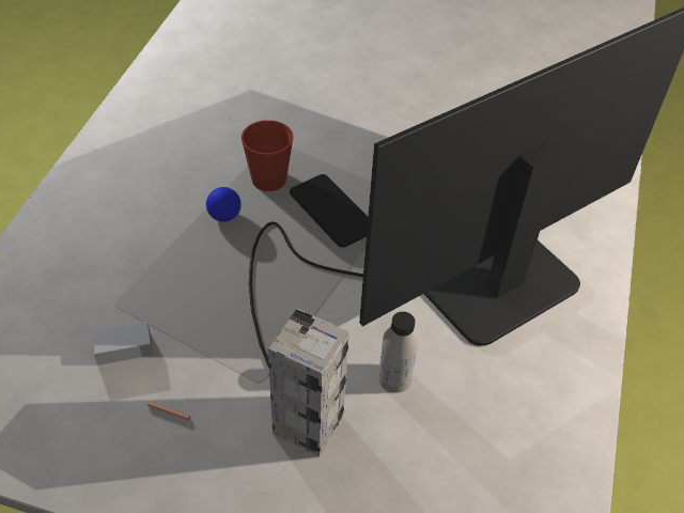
From this vantage point, how far off is the bottle located at column 399, row 354?
(A) 233 mm
(B) 1104 mm
(C) 107 mm
(D) 507 mm
-> B
Say the depth of the ball located at column 223, row 204.
(A) 1334 mm
(B) 2429 mm
(C) 4424 mm
-> A
Using depth, how far is pixel column 286, row 246 from the ball located at column 223, row 204?
(A) 74 mm
(B) 120 mm
-> B
Pick the nearer of the cup located at column 267, row 165 and pixel column 300, row 394.
(A) pixel column 300, row 394
(B) the cup located at column 267, row 165
-> A
How far is it from the cup located at column 267, row 165 over to the bottle located at column 399, row 354?
(A) 1862 mm
(B) 893 mm
(C) 429 mm
(D) 206 mm
-> C
Can you measure pixel column 124, row 350 to pixel column 300, row 394?
(A) 555 mm
(B) 304 mm
-> B
